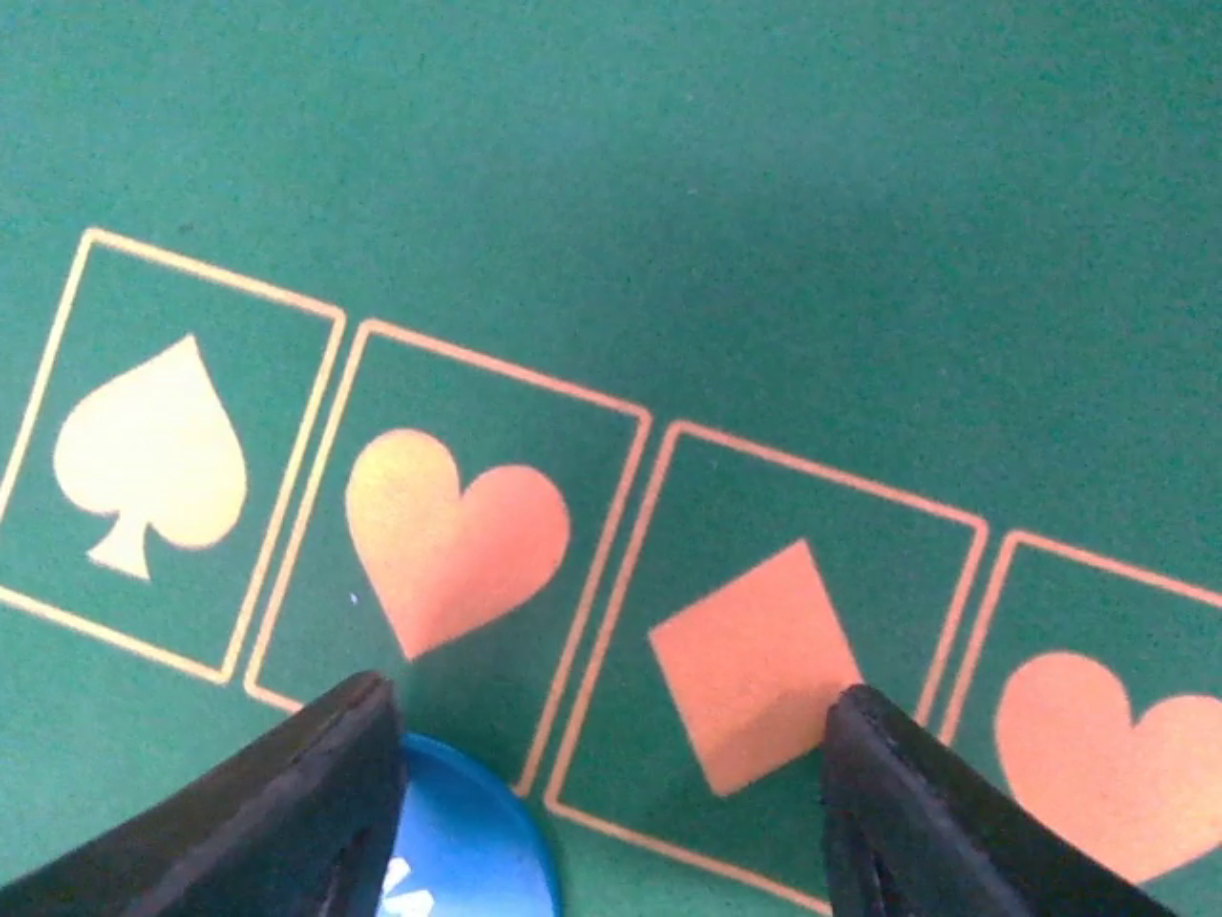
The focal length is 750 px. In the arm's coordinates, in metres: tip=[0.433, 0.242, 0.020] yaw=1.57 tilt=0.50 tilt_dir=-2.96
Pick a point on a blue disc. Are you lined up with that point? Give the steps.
Blue disc: pixel (468, 854)
Spot straight below the gripper: (623, 713)
Error right in the picture ≈ -0.020 m
Error up in the picture ≈ -0.019 m
Picture right, in the arm's axes = (cos(yaw), sin(yaw)) = (cos(1.57), sin(1.57)) = (0.001, 1.000)
Picture up, in the arm's axes = (-sin(yaw), cos(yaw)) = (-1.000, 0.001)
Move = error right × picture right + error up × picture up = -0.020 × (0.001, 1.000) + (-0.019) × (-1.000, 0.001) = (0.019, -0.020) m
New position = tip + move = (0.433, 0.242) + (0.019, -0.020) = (0.452, 0.222) m
Distance to move = √(0.019² + (-0.020)²) = 0.028 m
Lined up (within 0.02 m)? 0.028 ≥ 0.02, so no
